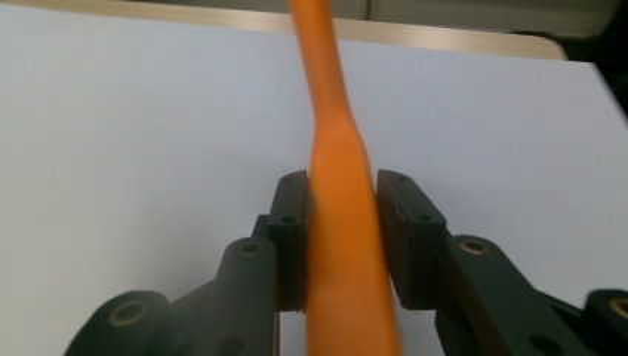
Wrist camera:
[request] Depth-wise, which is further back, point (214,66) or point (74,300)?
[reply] point (214,66)
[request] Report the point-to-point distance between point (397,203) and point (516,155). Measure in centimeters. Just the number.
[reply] 16.4
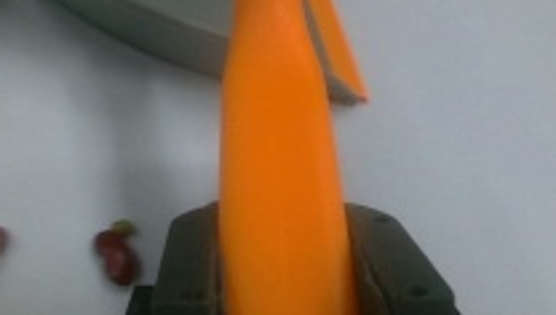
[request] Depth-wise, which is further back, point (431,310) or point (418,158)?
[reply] point (418,158)
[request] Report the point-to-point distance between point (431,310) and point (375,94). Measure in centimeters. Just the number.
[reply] 16.4
